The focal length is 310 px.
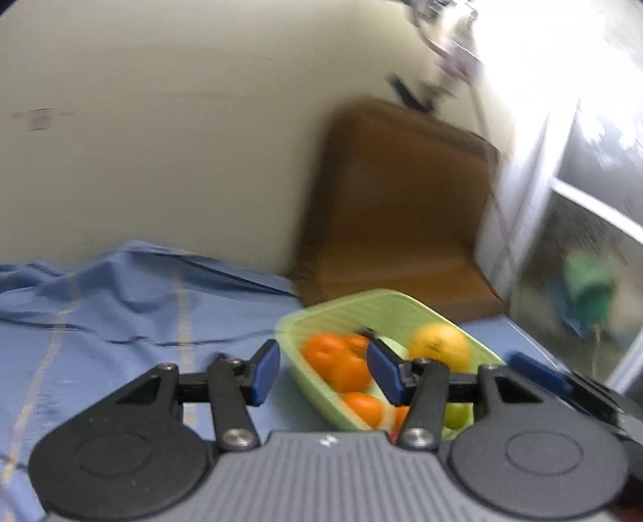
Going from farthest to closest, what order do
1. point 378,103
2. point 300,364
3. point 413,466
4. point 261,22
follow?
point 378,103 → point 261,22 → point 300,364 → point 413,466

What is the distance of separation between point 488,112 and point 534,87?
15.5cm

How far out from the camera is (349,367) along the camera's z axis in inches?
8.76

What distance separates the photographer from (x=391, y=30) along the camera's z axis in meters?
0.304

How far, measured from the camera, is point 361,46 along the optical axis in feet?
1.004

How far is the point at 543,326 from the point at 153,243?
688 millimetres

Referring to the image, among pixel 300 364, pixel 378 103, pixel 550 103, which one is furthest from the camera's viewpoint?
pixel 550 103

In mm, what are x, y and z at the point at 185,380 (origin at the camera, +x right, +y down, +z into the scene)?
(-45, 39, 88)

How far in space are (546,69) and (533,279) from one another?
0.443 metres

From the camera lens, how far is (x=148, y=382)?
79mm

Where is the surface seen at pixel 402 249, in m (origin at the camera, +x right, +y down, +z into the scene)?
(0.124, -0.018, 0.460)

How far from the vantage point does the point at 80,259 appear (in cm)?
29.3

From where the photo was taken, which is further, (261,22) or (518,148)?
(518,148)

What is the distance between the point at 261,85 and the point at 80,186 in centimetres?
23.3

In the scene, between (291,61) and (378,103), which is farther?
(378,103)

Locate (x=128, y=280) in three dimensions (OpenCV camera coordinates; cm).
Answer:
(-21.8, 2.0, 29.5)

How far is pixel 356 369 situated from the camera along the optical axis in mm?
222

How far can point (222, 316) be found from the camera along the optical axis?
0.303 metres

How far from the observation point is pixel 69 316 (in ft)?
0.774

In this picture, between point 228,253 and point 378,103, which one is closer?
point 378,103

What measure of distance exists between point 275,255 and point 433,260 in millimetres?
268

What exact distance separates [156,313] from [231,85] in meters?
0.255

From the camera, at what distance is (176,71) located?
24.8 cm
